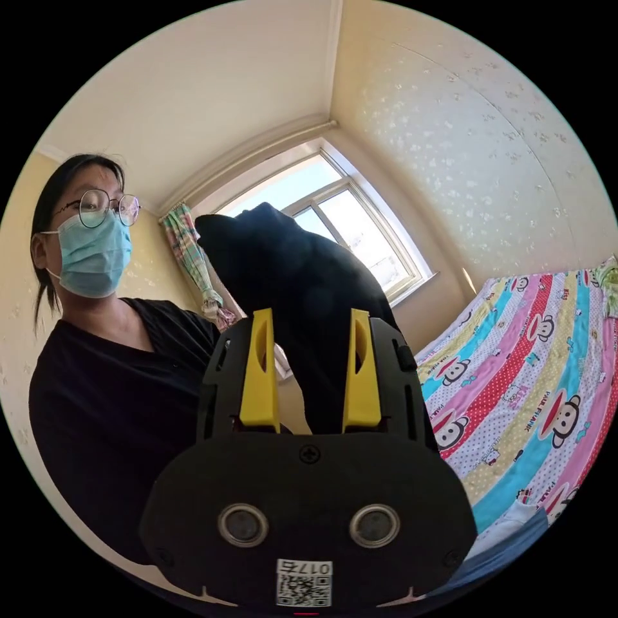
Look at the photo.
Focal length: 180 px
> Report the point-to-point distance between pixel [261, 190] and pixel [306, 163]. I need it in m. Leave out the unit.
0.70
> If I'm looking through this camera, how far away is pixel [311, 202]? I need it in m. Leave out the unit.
1.81
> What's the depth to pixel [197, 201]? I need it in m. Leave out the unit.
1.60
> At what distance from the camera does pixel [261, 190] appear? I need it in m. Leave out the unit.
1.84
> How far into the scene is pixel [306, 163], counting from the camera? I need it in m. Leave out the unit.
1.83
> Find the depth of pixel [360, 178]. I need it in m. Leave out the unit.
1.65
